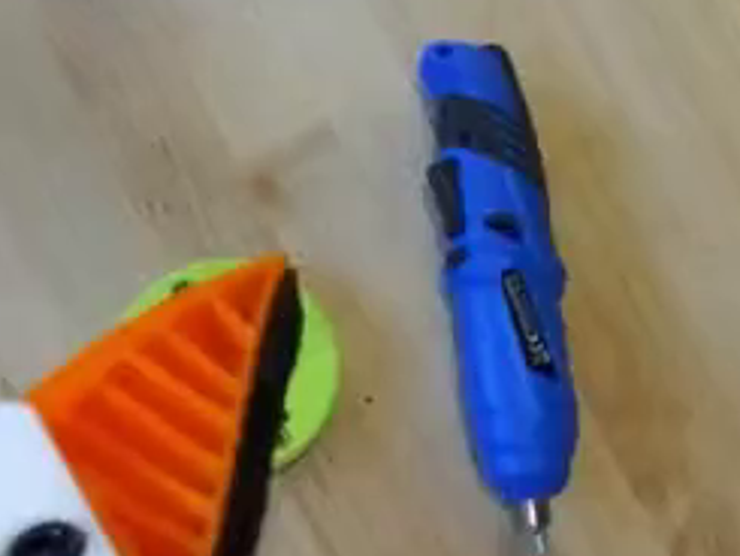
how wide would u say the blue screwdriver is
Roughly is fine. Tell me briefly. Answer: To fit around the blue screwdriver, the fingers should spread 5 cm.
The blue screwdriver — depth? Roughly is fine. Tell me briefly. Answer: The distance from the camera to the blue screwdriver is 47 cm.
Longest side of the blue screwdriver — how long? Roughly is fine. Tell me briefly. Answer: A ruler laid along the blue screwdriver would read about 21 cm.
